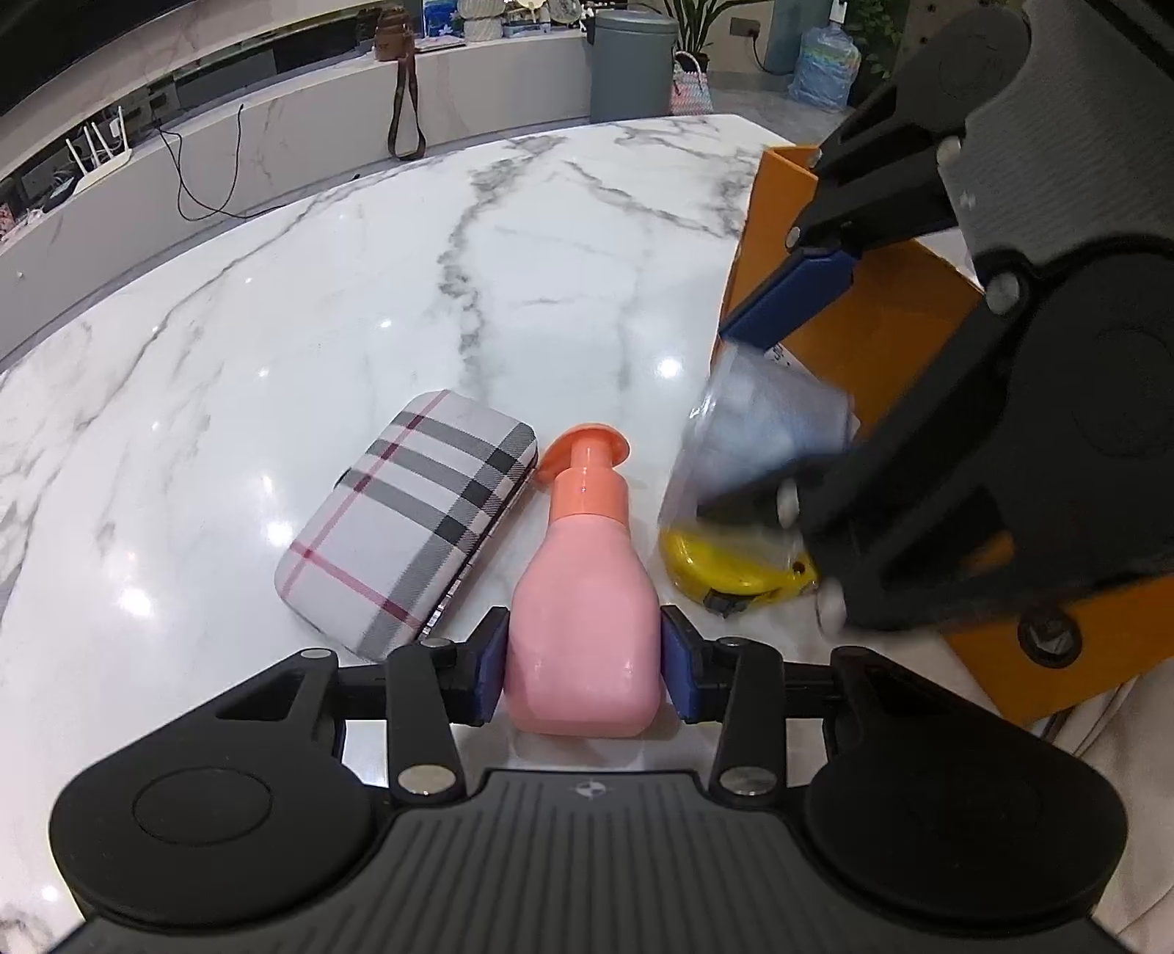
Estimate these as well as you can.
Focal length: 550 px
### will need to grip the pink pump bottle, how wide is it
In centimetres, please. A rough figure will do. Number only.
3

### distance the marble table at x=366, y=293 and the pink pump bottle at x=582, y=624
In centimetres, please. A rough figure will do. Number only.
24

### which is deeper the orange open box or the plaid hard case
plaid hard case

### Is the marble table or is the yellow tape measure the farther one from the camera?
marble table

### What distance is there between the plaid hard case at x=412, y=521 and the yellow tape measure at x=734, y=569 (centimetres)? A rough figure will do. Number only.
11

